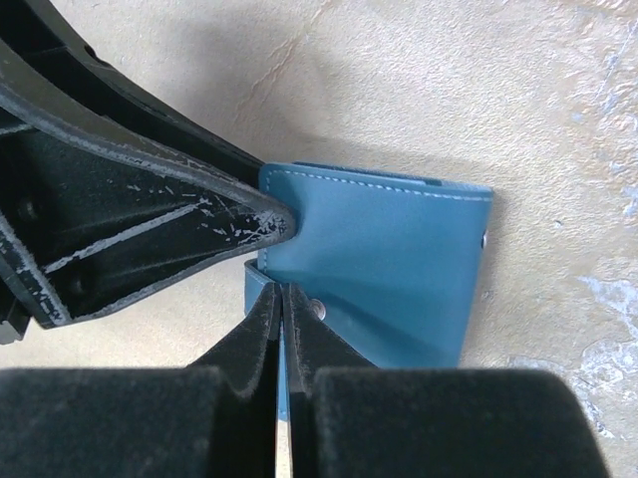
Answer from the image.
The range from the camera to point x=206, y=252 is 14.3 centimeters.
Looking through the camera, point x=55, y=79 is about 12.3 centimeters away.
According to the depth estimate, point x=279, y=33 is 16.3 centimeters from the camera.
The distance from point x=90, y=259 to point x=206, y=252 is 3.7 centimeters.
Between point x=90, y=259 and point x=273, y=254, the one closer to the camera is point x=90, y=259.
